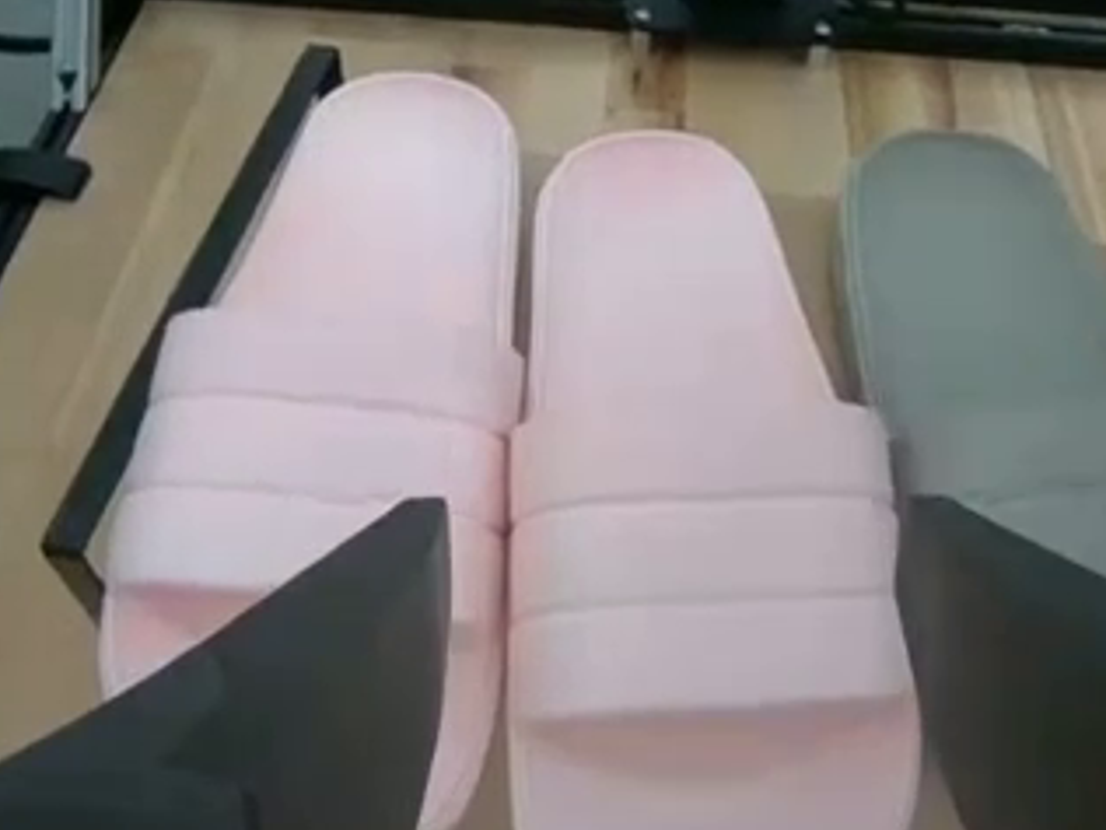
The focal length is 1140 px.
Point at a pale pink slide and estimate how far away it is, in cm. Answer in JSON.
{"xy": [712, 712], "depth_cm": 24.2}
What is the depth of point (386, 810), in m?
0.082
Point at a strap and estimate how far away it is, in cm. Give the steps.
Pixel: (236, 351)
Edges: (163, 349), (518, 386)
Size in pixels = sqrt((518 - 163)**2 + (386 - 349)**2) = 357 px
Actual size ~ 8.6 cm
Distance = focal length * actual size / size in pixels = 1140 * 8.6 / 357 = 27.5 cm
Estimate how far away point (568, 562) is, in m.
0.253
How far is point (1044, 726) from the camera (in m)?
0.080
